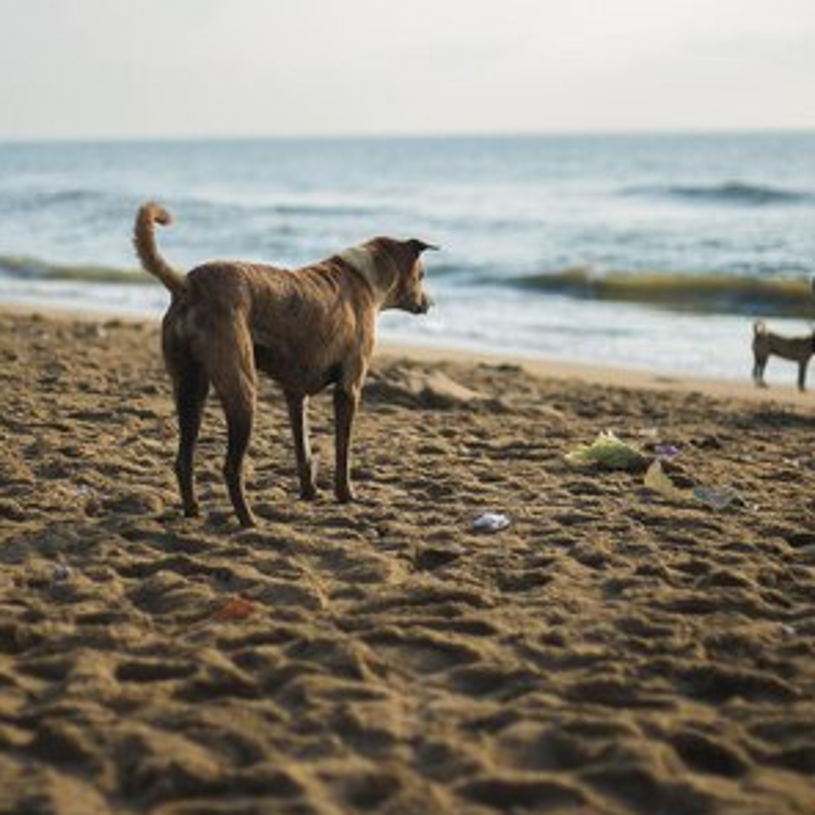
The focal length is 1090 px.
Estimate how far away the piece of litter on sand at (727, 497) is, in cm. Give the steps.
Edge pixels: (694, 500), (753, 503)
Real span ~ 35.4 cm
Span in pixels = sqrt((753 - 694)**2 + (503 - 500)**2) = 59 px
Distance from the camera = focal length * real span / span in pixels = 1090 * 35.4 / 59 = 654.0 cm
